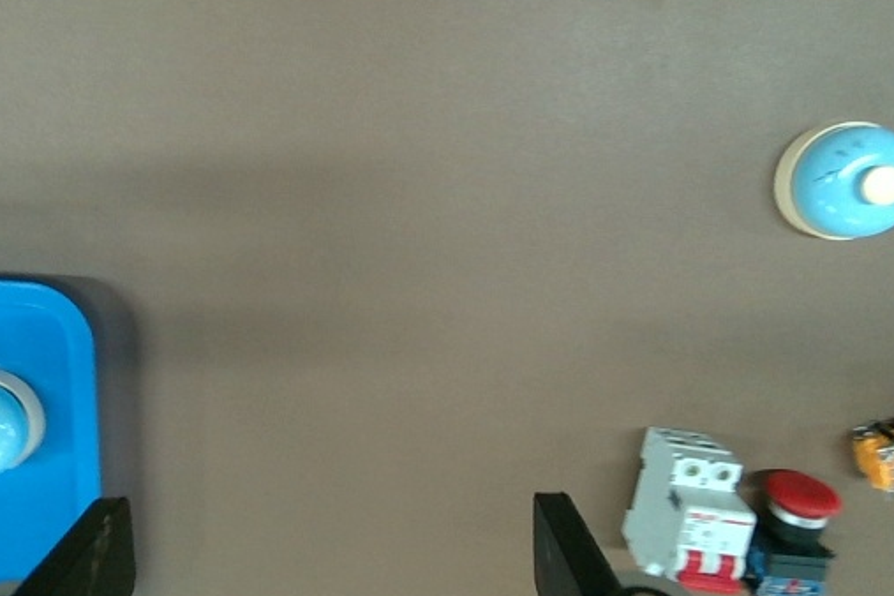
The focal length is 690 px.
In an upside-down mirrored copy of this picture, flipped only top to bottom, which half holds the red push button at (797, 510): left or right? right
Assuming x increases rightward, does the white circuit breaker at (692, 529) have a smaller x-coordinate than the image's centre pixel? no
Suppose a hand presses on the camera-view left side of the red push button at (797, 510) and shoves it sideways; will the red push button at (797, 510) go away from the gripper or toward the gripper? away from the gripper
I want a half-size crop that excludes the white circuit breaker at (692, 529). Which half do I discard, left or right? right
